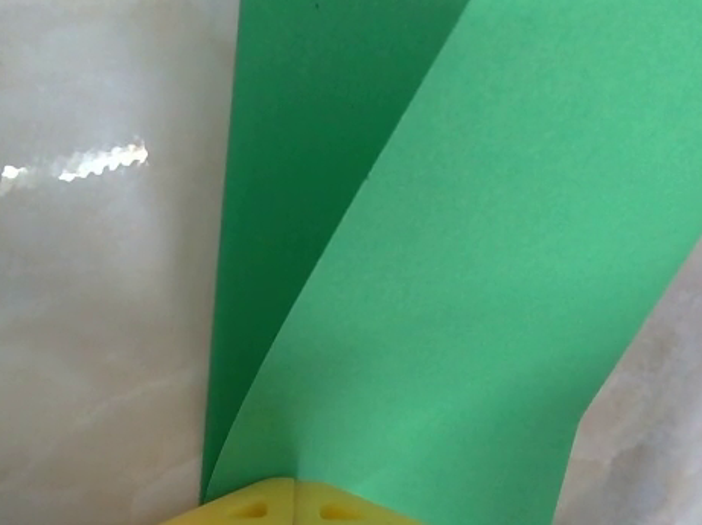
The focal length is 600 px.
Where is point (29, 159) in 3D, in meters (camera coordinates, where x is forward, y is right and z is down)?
(0.061, -0.034, -0.011)

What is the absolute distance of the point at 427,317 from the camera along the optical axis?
0.10 metres

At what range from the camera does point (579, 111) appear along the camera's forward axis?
0.11m

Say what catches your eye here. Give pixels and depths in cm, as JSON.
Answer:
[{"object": "raised paper", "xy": [544, 227], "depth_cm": 11.6}]

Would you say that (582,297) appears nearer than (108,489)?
No

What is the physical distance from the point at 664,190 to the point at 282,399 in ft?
0.34

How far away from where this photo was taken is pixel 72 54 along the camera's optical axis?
0.06 metres

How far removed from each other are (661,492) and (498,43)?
0.529 feet

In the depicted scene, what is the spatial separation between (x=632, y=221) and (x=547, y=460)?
5.6 cm

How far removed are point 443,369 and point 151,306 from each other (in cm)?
5.5

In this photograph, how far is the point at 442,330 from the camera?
0.343 ft

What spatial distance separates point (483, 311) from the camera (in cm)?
11.0

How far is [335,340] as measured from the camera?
0.295ft

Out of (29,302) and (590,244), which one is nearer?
(29,302)

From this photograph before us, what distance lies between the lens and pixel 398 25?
8.6cm

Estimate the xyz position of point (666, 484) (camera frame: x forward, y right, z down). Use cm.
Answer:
(19.4, 9.9, 7.0)

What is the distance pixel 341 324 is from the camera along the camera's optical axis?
0.295 ft

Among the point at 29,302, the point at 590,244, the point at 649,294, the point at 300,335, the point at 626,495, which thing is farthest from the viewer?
the point at 626,495
